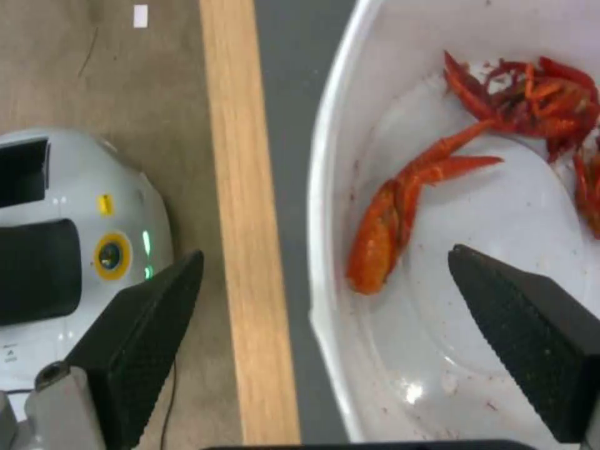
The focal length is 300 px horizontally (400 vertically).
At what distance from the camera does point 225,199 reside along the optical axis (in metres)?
0.198

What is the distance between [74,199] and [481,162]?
84.3 cm

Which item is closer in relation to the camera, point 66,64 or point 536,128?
point 536,128

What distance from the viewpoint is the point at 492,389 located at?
7.32 inches

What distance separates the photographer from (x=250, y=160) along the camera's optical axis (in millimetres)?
200

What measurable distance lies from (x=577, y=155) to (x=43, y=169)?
0.981 m

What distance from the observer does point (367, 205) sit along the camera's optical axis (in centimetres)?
19.7

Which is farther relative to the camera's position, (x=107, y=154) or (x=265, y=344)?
(x=107, y=154)

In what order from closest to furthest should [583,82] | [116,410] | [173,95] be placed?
[116,410]
[583,82]
[173,95]

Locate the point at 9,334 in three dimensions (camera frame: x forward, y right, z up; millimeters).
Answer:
(684, -666, -183)

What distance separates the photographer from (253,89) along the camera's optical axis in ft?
0.672

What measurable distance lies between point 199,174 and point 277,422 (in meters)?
0.884

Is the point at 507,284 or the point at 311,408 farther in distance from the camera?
the point at 311,408

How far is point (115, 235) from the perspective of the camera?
2.326 feet

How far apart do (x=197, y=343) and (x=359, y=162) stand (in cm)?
87.6

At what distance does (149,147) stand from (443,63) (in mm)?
1002

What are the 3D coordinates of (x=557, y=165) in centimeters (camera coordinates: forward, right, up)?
(19.0, 16.2, 2.9)

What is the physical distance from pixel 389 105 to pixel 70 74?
47.71 inches

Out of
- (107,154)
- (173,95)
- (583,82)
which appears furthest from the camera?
(173,95)

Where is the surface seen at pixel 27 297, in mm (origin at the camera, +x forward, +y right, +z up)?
(664, -608, -117)

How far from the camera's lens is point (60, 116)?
0.998 meters

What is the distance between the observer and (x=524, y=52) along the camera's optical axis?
7.16 inches

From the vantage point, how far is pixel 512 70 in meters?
0.186
